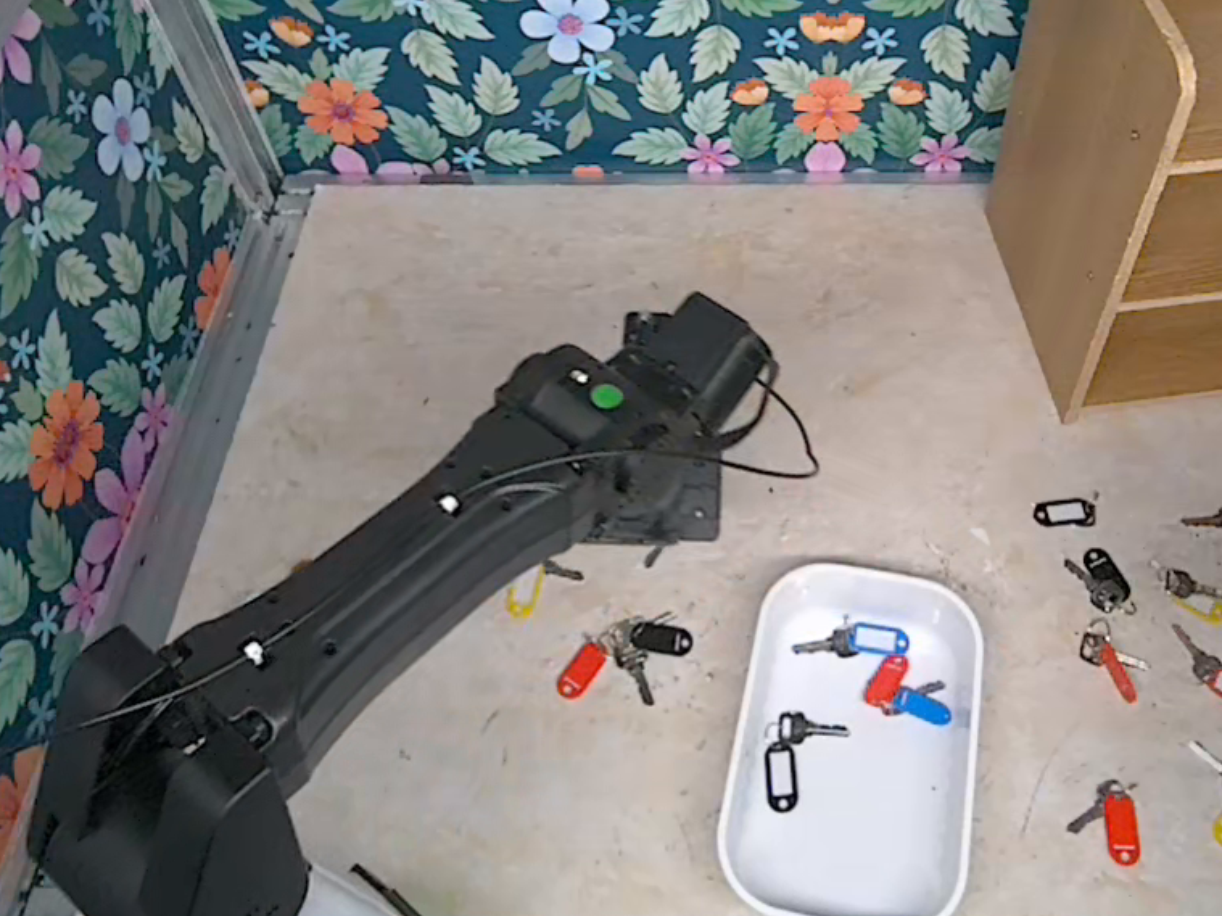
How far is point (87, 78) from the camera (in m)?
0.979
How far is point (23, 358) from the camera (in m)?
0.903
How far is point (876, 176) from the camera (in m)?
1.265
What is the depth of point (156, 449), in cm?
108.3
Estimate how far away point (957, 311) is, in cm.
112.7
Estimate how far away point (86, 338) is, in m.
0.983
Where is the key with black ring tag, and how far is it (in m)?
(1106, 588), 0.938 m
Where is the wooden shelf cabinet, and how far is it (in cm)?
(1166, 192), 81.4 cm
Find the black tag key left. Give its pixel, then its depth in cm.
(631, 643), 90.9 cm
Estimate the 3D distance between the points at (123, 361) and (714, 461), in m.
0.609
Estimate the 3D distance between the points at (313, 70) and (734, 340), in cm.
70.9
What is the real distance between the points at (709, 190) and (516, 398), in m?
0.688
